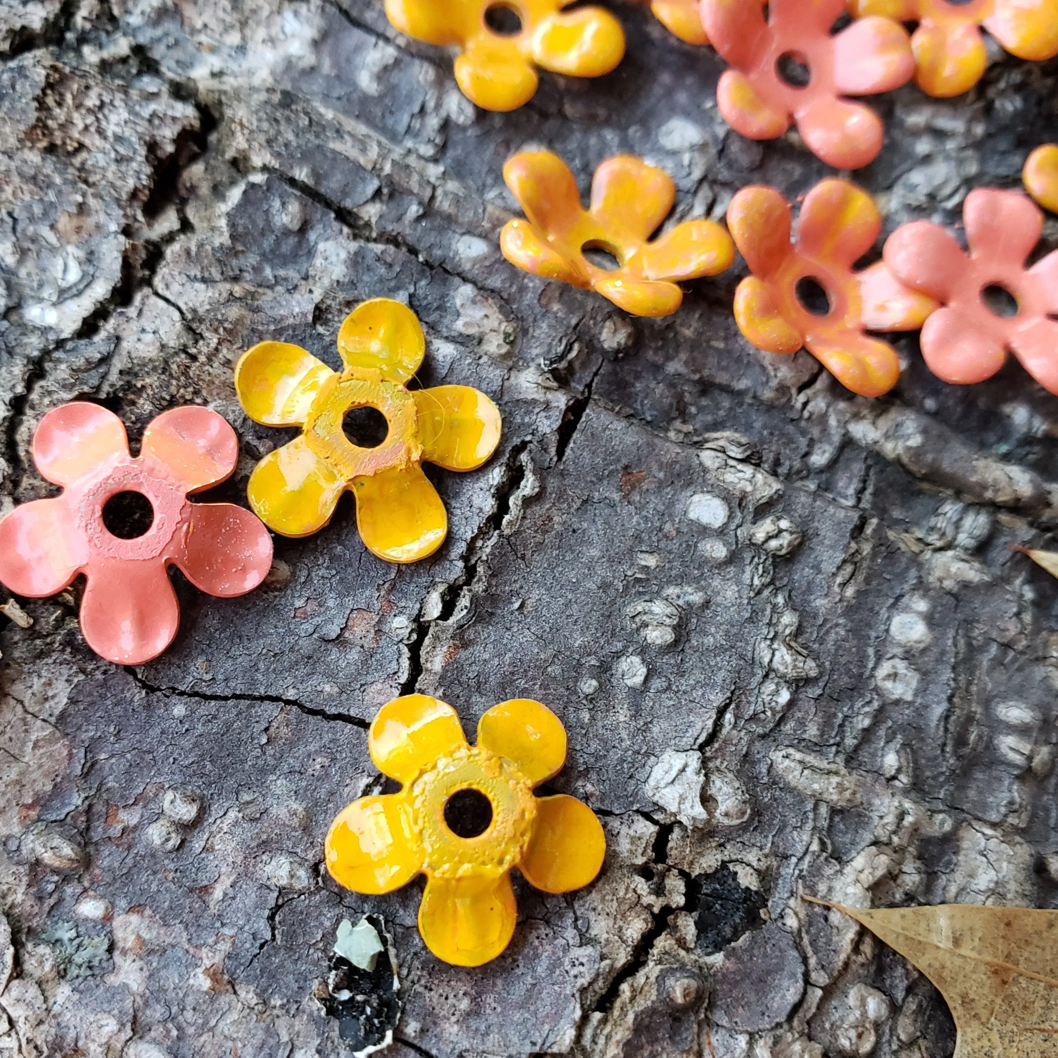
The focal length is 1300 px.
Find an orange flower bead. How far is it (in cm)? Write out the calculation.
Location: (456, 842)
Opposite edges: (369, 893), (564, 734)
Apparent size = √((564 - 369)² + (893 - 734)²) = 252 px
Real size ≈ 1.9 cm
Depth = focal length · real size / apparent size = 1300 · 1.9 / 252 = 9.8 cm
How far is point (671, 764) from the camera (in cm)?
10.3
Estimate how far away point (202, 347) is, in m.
0.107
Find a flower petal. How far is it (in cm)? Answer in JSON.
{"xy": [294, 490], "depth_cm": 10.4}
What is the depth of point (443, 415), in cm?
10.6
